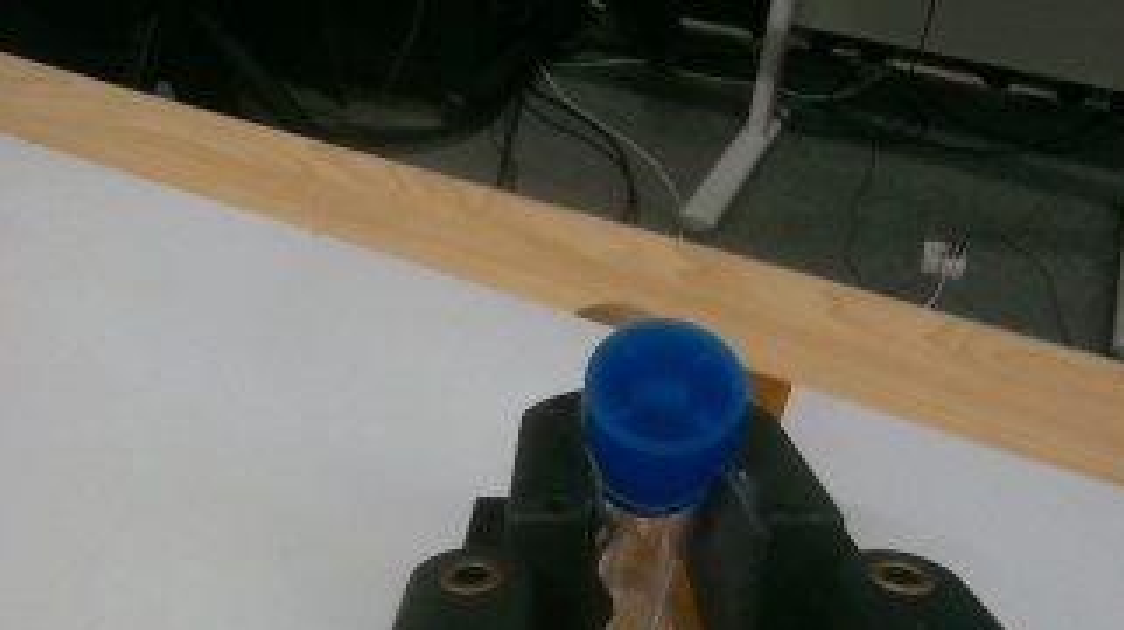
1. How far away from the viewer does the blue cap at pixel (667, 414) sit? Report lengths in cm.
about 8.4 cm
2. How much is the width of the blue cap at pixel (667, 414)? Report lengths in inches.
about 0.6 in
